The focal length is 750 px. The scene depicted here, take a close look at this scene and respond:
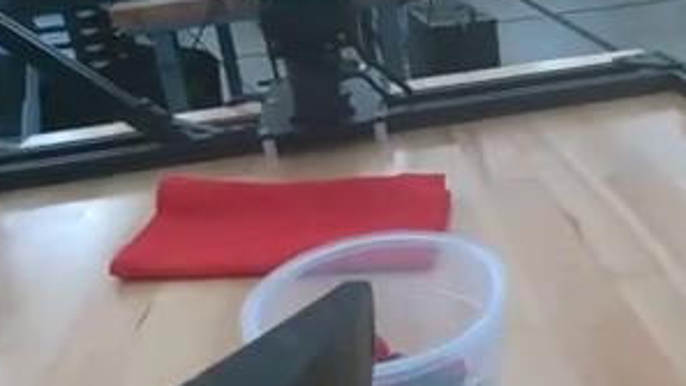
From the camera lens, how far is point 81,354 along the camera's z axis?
1.577 feet

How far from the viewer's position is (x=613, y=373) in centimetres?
36.2

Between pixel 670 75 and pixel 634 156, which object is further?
pixel 670 75

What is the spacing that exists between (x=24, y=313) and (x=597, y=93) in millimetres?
565

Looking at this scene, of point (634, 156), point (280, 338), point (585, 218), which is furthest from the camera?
point (634, 156)

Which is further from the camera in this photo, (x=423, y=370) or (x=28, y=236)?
(x=28, y=236)

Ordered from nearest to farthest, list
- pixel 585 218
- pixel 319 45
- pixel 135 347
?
pixel 135 347 < pixel 585 218 < pixel 319 45

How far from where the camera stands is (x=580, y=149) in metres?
0.654

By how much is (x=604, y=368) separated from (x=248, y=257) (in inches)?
10.47

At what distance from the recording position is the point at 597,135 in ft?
2.247

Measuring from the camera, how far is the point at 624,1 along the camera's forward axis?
3.922 metres

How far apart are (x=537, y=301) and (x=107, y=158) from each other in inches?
19.64

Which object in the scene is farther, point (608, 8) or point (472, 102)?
point (608, 8)

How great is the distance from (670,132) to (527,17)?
340.5cm

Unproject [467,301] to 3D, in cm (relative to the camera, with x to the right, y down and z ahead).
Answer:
(5.7, 5.0, 33.7)

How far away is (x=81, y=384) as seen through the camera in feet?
1.479

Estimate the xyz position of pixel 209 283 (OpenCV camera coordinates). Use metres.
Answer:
(-0.089, 0.062, 0.538)

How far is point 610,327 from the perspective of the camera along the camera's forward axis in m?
0.399

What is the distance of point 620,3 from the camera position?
389.1 centimetres

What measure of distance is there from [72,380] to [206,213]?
0.183 meters

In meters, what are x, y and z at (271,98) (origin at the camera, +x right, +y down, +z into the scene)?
(-0.069, -0.097, 0.800)

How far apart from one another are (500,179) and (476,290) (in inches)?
12.11

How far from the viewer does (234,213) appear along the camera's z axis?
0.600 m
